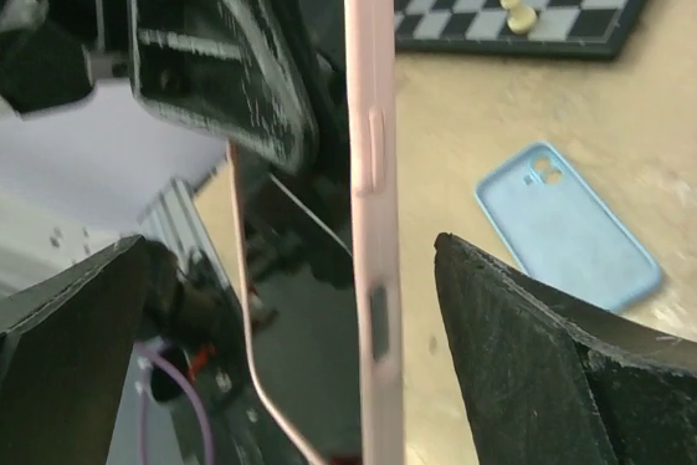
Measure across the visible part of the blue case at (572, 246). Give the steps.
Physical span ~ 15.1 cm
Endpoints: (501, 166), (626, 306)
Span in pixels = sqrt((626 - 501)**2 + (306 - 166)**2) = 188 px
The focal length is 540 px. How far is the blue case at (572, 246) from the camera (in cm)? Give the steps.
Depth = focal length * physical span / span in pixels = 540 * 15.1 / 188 = 43.4 cm
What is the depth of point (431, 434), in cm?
39.8
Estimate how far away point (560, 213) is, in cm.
41.6
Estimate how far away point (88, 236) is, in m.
0.50
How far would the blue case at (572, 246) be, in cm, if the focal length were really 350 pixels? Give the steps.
Depth = focal length * physical span / span in pixels = 350 * 15.1 / 188 = 28.1 cm
